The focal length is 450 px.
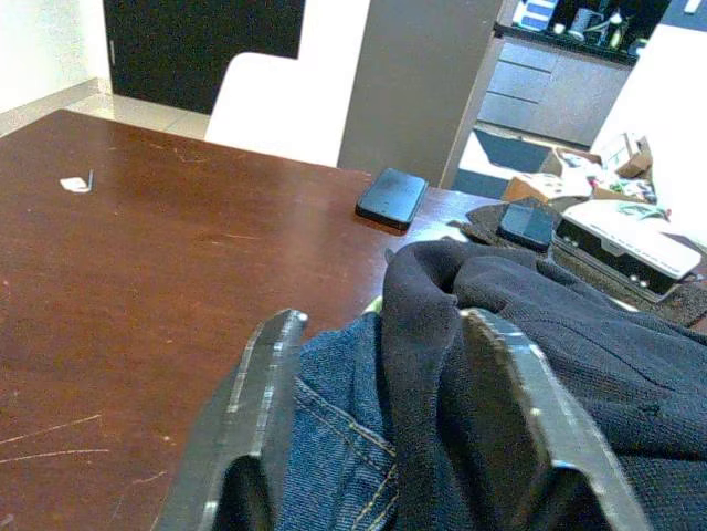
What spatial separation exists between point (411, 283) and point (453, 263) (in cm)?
6.1

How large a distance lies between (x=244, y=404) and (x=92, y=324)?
0.336 m

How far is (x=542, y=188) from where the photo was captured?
5.878 ft

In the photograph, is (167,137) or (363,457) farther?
(167,137)

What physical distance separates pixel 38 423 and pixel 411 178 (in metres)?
0.531

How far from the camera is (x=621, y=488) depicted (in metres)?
0.063

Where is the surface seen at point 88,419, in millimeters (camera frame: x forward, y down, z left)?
(286, 99, 171)

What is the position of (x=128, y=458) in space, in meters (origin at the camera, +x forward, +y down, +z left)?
(0.271, 0.117, 0.137)

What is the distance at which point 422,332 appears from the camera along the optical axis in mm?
156

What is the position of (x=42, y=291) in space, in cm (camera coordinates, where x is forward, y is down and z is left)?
(36.8, 2.3, 25.7)

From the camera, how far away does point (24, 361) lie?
31.3cm

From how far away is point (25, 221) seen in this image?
43.6 centimetres

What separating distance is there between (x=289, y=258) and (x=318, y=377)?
28.2 centimetres

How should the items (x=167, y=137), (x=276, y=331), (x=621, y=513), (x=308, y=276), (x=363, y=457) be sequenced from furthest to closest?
1. (x=167, y=137)
2. (x=308, y=276)
3. (x=363, y=457)
4. (x=276, y=331)
5. (x=621, y=513)

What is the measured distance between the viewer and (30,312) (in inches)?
13.69

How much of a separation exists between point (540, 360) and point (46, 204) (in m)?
0.529

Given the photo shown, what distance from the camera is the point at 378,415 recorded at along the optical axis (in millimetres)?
167

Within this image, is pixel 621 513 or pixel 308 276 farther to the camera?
pixel 308 276

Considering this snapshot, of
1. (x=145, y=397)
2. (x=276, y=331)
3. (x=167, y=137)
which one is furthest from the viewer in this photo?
(x=167, y=137)

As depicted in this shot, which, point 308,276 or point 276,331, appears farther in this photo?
point 308,276

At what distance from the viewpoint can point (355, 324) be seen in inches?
8.76

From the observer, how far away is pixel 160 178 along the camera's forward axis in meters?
0.556
